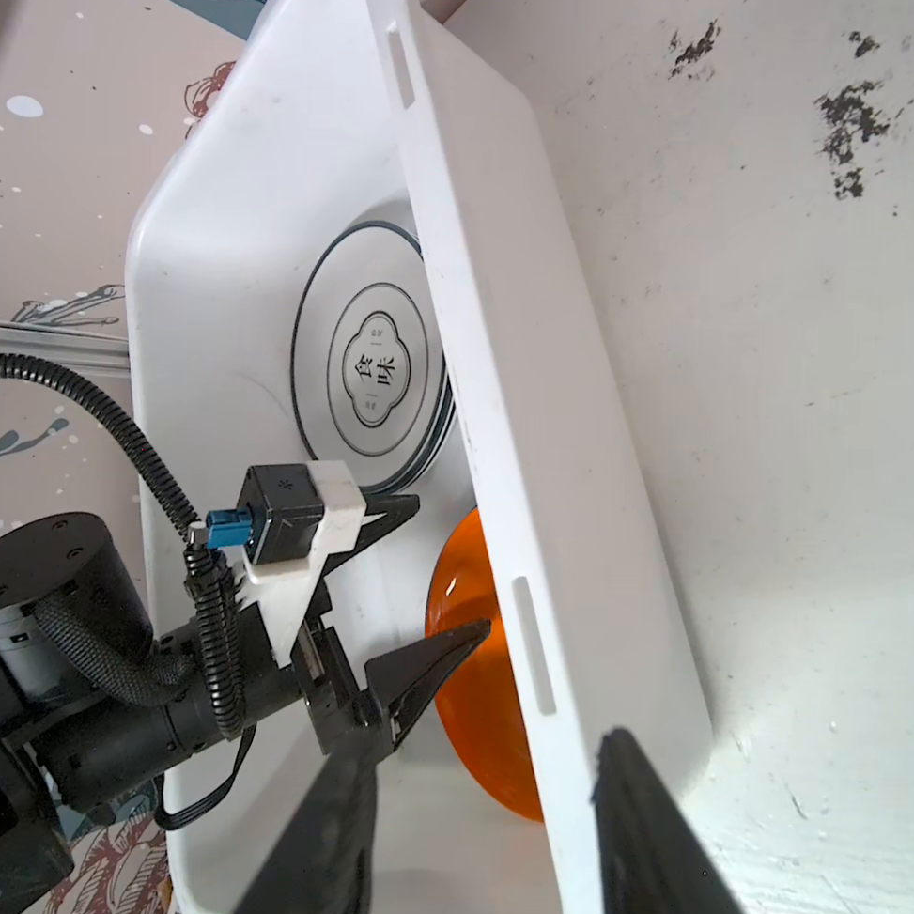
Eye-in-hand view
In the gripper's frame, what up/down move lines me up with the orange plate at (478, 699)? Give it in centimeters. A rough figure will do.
In the gripper frame, the vertical correction needed to align with the orange plate at (478, 699) is 22 centimeters down.

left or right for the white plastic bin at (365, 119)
I'm going with left.

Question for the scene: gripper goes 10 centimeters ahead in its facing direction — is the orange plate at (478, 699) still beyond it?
yes

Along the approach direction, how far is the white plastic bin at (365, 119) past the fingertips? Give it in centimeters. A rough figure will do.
About 38 centimeters along the axis.

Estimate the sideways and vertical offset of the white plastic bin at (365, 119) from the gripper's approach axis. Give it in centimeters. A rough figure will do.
Move 7 centimeters to the left and 5 centimeters up.

